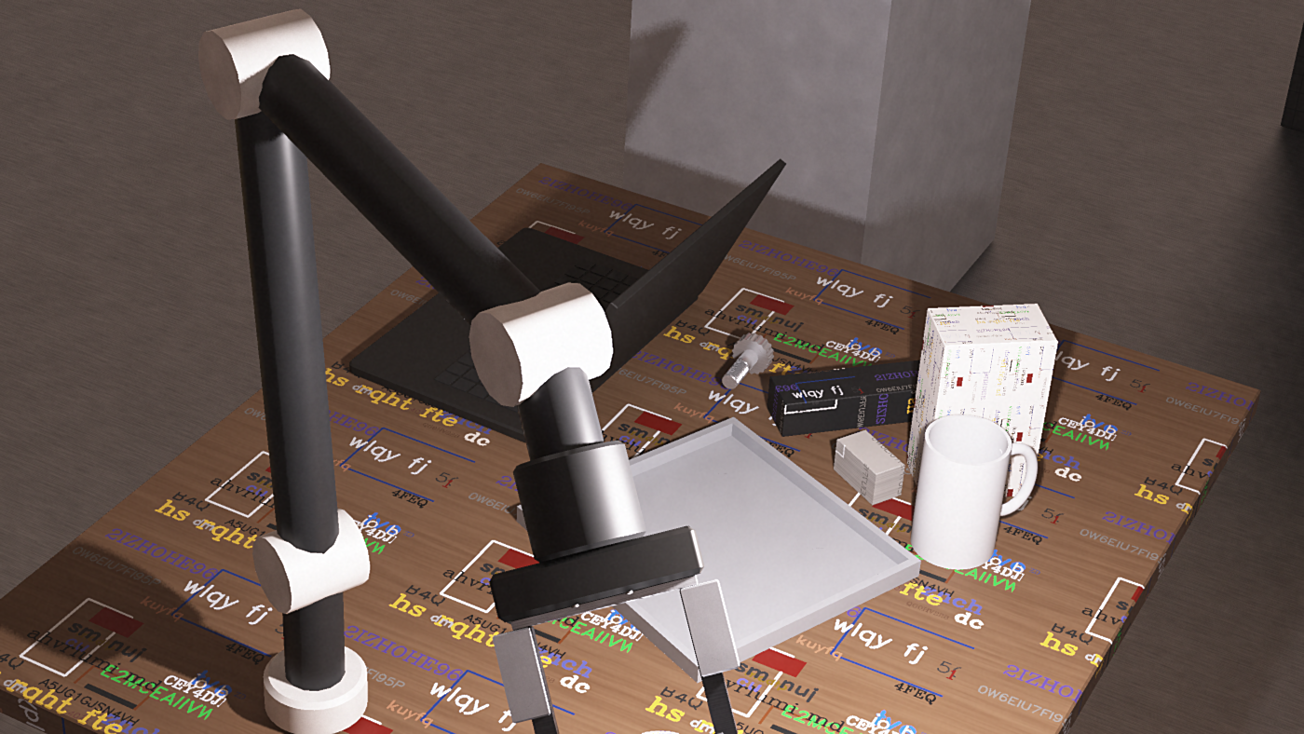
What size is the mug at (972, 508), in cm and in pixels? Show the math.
Real span ≈ 13.0 cm
Endpoints: (964, 568), (985, 419)
Span in pixels = sqrt((985 - 964)^2 + (568 - 419)^2) = 150 px
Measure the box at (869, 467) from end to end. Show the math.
Real span ≈ 7.4 cm
Endpoints: (838, 439), (899, 495)
Span in pixels = sqrt((899 - 838)^2 + (495 - 439)^2) = 83 px
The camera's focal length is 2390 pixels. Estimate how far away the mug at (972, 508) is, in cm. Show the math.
Distance from the camera = focal length * real span / span in pixels = 2390 * 13.0 / 150 = 207.1 cm
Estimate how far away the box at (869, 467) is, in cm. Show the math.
Distance from the camera = focal length * real span / span in pixels = 2390 * 7.4 / 83 = 213.1 cm
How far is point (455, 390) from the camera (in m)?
2.22
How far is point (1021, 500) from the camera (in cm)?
208.6
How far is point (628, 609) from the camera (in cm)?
197.4
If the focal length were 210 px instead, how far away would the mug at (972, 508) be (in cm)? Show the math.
Distance from the camera = focal length * real span / span in pixels = 210 * 13.0 / 150 = 18.2 cm
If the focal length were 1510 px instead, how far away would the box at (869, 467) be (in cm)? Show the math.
Distance from the camera = focal length * real span / span in pixels = 1510 * 7.4 / 83 = 134.6 cm
